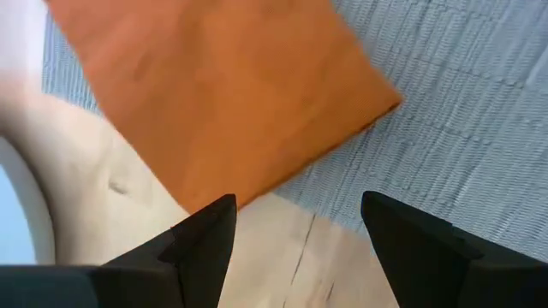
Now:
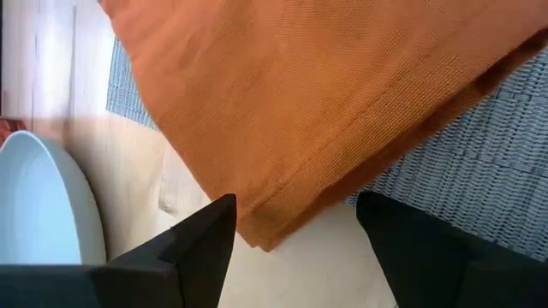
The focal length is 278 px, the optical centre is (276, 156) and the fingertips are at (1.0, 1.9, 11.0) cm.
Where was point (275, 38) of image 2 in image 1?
[222, 70]
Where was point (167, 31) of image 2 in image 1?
[117, 40]
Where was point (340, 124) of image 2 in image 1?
[272, 148]
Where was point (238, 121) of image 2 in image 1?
[191, 132]
